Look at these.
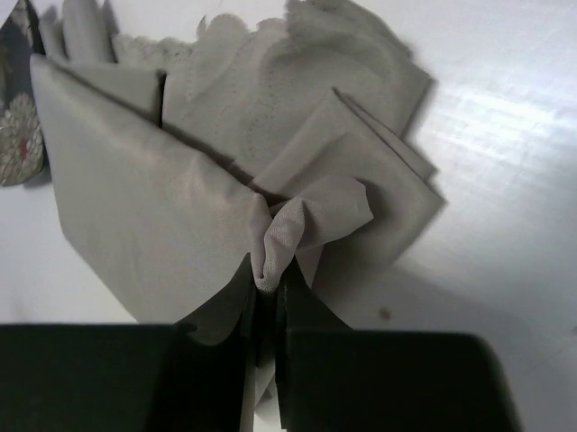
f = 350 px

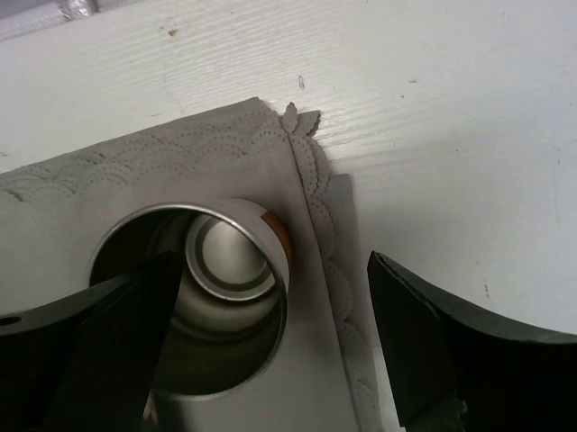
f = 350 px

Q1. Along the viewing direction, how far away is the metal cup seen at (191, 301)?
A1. 7.5 inches.

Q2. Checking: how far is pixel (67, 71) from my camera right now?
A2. 8.4 inches.

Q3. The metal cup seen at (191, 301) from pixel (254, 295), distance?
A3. 1.4 inches.

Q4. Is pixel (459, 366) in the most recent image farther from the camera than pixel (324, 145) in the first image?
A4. No.

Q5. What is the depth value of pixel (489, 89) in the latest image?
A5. 7.7 inches.

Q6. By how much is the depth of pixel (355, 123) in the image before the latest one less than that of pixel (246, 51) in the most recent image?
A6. 2.1 inches.

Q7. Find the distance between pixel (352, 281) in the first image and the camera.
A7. 7.0 inches.

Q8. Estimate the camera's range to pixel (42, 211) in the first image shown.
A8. 18.1 inches.

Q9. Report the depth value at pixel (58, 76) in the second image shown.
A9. 8.4 inches.

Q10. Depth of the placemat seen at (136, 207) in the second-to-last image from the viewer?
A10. 8.4 inches.

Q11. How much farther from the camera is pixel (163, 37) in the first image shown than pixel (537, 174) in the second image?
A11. 2.2 inches.

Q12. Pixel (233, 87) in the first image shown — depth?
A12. 7.6 inches.

